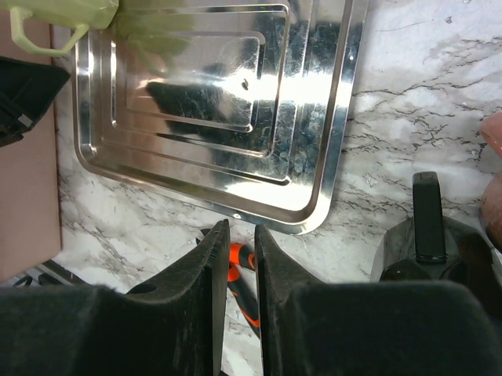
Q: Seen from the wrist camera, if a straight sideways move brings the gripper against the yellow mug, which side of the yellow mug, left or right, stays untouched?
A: left
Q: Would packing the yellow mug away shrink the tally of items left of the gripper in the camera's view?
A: yes
